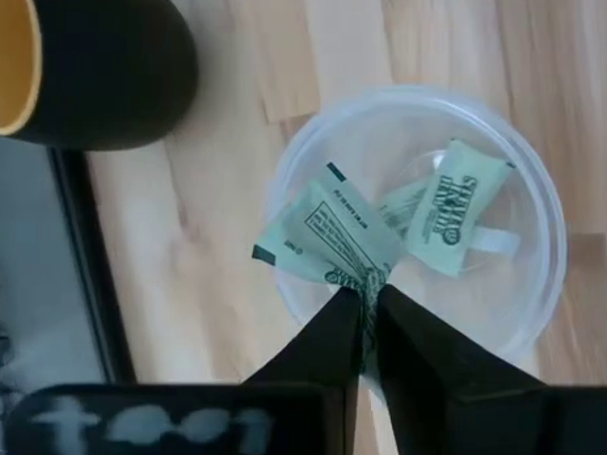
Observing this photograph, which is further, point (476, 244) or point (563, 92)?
point (476, 244)

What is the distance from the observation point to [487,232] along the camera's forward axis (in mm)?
204

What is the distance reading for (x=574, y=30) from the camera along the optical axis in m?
0.175

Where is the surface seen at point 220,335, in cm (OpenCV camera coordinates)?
(-6.1, 8.0, 31.8)

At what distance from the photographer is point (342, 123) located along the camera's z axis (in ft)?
0.488

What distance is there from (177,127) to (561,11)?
0.239 metres

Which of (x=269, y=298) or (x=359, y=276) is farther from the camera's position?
(x=269, y=298)

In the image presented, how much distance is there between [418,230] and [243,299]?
0.143 m

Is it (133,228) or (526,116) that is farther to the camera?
(133,228)

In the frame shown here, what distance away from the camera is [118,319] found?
14.85 inches

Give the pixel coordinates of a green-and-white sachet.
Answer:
[323, 227]

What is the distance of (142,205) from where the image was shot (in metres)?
0.339

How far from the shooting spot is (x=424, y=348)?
0.069 metres

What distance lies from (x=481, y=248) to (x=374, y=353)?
0.134 meters

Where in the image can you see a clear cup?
[526, 306]

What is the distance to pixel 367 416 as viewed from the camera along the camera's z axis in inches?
10.35

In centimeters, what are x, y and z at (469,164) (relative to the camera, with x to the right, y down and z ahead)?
(8.0, -3.0, 19.9)

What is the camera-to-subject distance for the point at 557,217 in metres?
0.117

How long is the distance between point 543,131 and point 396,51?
0.273 ft
